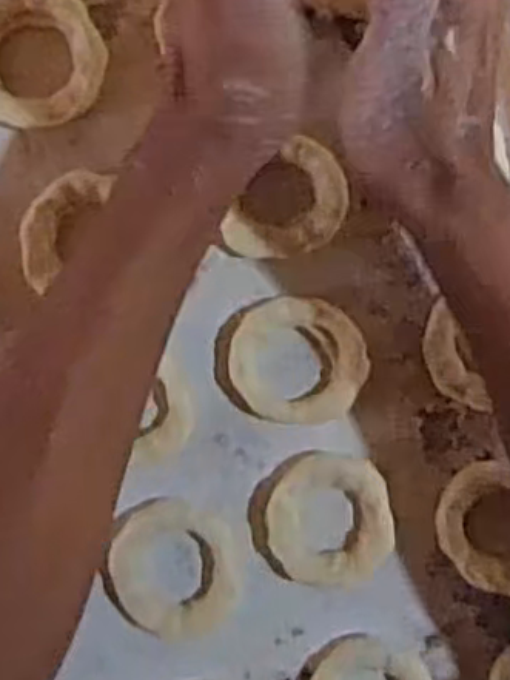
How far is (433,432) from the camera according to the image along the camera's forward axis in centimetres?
47.0

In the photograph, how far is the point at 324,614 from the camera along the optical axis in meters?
0.48

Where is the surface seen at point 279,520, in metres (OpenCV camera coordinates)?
(0.012, 0.084, 0.464)

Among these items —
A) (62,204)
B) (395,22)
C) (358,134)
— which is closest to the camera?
(395,22)

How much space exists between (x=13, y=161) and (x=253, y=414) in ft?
0.52

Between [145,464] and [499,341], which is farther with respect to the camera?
[145,464]

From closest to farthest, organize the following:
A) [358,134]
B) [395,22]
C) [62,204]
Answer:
1. [395,22]
2. [358,134]
3. [62,204]

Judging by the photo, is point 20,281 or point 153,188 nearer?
point 153,188

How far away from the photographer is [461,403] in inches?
17.94

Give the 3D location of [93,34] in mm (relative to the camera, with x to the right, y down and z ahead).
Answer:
(-72, -136, 445)

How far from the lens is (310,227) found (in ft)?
1.48

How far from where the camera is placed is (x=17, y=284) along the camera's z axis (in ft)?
1.50

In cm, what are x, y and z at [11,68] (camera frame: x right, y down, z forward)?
(-10.8, -12.1, 44.8)

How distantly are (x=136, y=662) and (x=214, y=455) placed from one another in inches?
4.29

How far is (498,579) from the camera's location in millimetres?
461

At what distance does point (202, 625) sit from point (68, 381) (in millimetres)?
167

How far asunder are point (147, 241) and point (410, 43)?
117 millimetres

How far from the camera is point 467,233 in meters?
0.37

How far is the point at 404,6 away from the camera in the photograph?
30.6 centimetres

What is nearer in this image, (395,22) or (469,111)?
(395,22)

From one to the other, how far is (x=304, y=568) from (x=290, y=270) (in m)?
0.14

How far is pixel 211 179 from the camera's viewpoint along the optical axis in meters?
0.36
